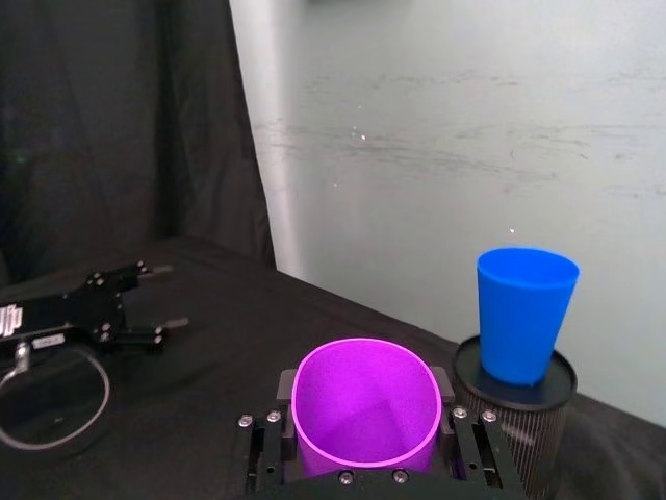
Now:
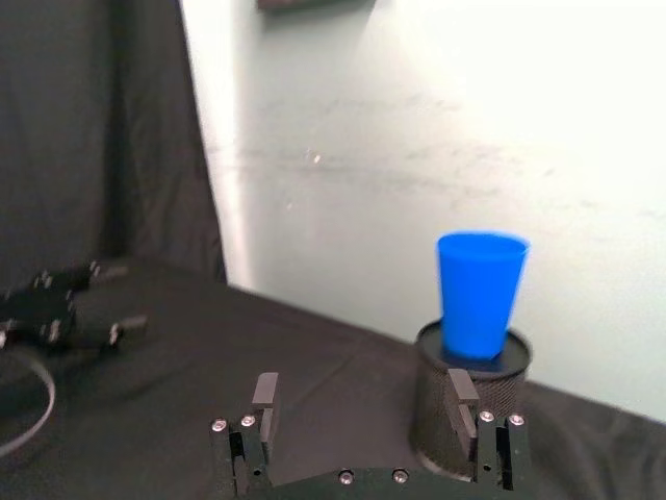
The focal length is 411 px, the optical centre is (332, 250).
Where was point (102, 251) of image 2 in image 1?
[155, 232]
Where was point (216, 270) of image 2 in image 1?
[264, 247]
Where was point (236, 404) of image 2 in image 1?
[274, 400]
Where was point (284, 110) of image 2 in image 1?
[330, 87]
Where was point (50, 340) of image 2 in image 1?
[102, 341]
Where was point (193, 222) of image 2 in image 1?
[240, 201]
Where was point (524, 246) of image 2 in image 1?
[575, 270]
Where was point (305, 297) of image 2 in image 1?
[350, 276]
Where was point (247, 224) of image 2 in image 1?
[293, 202]
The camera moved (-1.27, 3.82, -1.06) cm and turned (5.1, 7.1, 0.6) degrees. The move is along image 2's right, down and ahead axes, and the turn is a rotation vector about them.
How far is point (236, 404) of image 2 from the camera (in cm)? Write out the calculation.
In image 1: (274, 400)
Lens distortion: small
Corrected for the turn = (274, 400) rotated by (-5.1, -7.1, -0.6) degrees = (219, 449)
Disparity in y = 449 − 404 = 45 px
Pixels from centre = 449 − 250 = 199 px
Depth = (focal length × move down − pixels from centre × move ahead) ÷ disparity = (411 × 3.82 − 199 × (-1.06)) ÷ 45 = (1570.02 − (-210.94)) ÷ 45 = 1780.96 ÷ 45 = 39.6 cm
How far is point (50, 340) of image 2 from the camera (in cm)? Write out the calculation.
In image 1: (102, 341)
Lens distortion: small
Corrected for the turn = (102, 341) rotated by (-5.1, -7.1, -0.6) degrees = (24, 393)
Disparity in y = 393 − 340 = 53 px
Pixels from centre = 393 − 250 = 143 px
Depth = (focal length × move down − pixels from centre × move ahead) ÷ disparity = (411 × 3.82 − 143 × (-1.06)) ÷ 53 = (1570.02 − (-151.58)) ÷ 53 = 1721.6 ÷ 53 = 32.5 cm
